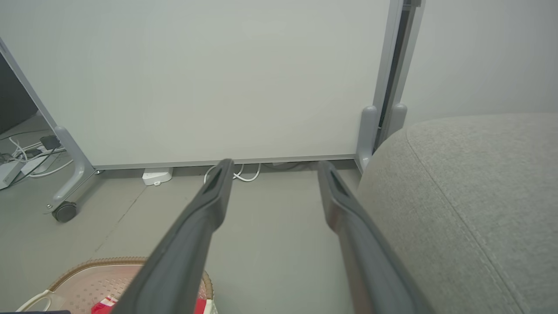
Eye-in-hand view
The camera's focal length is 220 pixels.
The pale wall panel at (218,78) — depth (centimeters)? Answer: Maybe 55 centimeters.
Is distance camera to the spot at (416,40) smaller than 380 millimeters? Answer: Nope
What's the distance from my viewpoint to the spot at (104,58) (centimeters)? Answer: I'd say 53 centimeters.
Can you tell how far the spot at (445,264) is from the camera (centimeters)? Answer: It's about 17 centimeters away.
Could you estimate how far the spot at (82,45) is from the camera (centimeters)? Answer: That's 51 centimeters.
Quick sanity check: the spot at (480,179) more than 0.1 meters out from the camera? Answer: Yep
